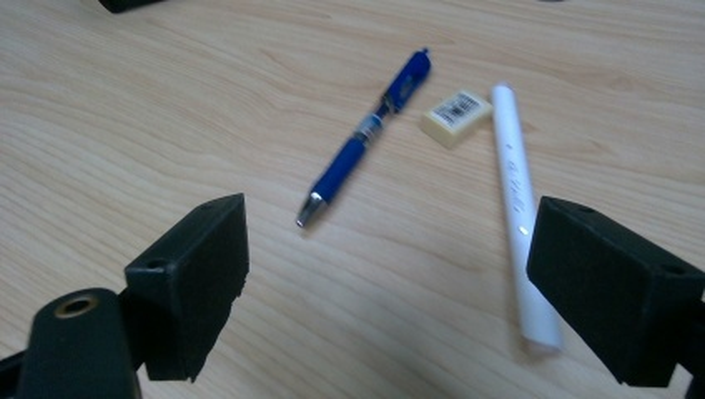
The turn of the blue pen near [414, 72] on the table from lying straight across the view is 59°.
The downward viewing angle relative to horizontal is 55°.
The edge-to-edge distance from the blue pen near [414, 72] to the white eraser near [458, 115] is 1.5 centimeters.
